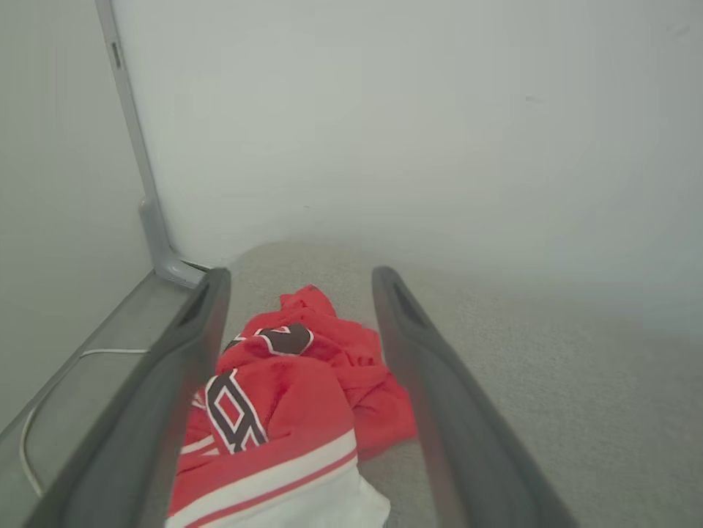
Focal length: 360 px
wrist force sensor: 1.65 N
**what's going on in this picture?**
a gripper's two dark fingers are pointed at a crumpled red, white and black piece of fabric lying on a grey surface, with pale walls behind it.

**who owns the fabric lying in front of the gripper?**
can't tell who owns it from a photo.

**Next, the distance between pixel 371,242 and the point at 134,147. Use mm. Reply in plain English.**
In the real scene, pixel 371,242 and the point at 134,147 are separated by 474 mm, point to point.

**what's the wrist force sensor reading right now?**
1.65 N

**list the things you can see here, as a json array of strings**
["crumpled red, white and black fabric", "two dark gripper fingers", "grey surface", "pale walls", "thin light-coloured cable", "grey strip running down the wall"]

